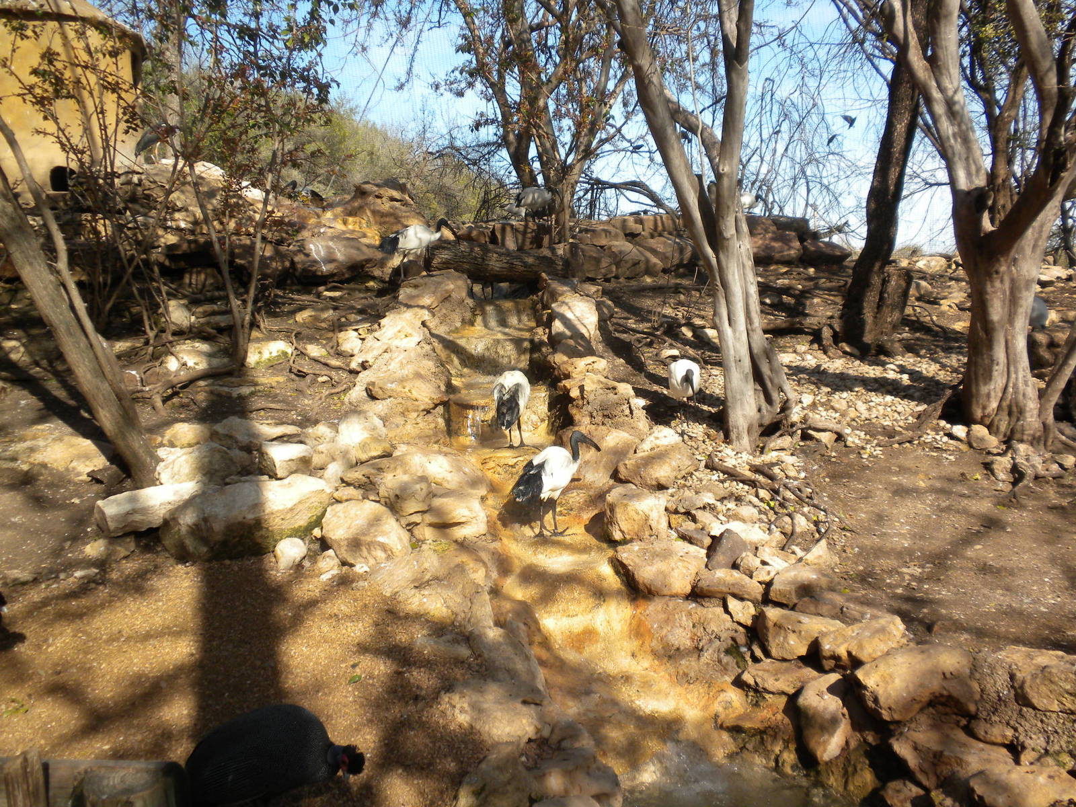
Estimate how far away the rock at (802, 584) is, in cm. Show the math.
Opposite edges: (768, 598), (827, 574)
Real size ~ 26.9 cm
Size in the image = sqrt((827 - 768)**2 + (598 - 574)**2) = 64 px
Focal length ~ 1150 px
Distance from the camera = focal length * real size / size in the image = 1150 * 26.9 / 64 = 483.4 cm
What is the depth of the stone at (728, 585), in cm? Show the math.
Opposite edges: (696, 580), (763, 589)
Real size ~ 29.5 cm
Size in the image = sqrt((763 - 696)**2 + (589 - 580)**2) = 68 px
Distance from the camera = focal length * real size / size in the image = 1150 * 29.5 / 68 = 498.9 cm
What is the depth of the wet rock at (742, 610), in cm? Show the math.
Opposite edges: (725, 601), (757, 613)
Real size ~ 14.2 cm
Size in the image = sqrt((757 - 725)**2 + (613 - 601)**2) = 34 px
Distance from the camera = focal length * real size / size in the image = 1150 * 14.2 / 34 = 480.3 cm
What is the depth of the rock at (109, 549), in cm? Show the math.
Opposite edges: (83, 552), (136, 546)
Real size ~ 26.9 cm
Size in the image = sqrt((136 - 83)**2 + (552 - 546)**2) = 53 px
Distance from the camera = focal length * real size / size in the image = 1150 * 26.9 / 53 = 583.7 cm
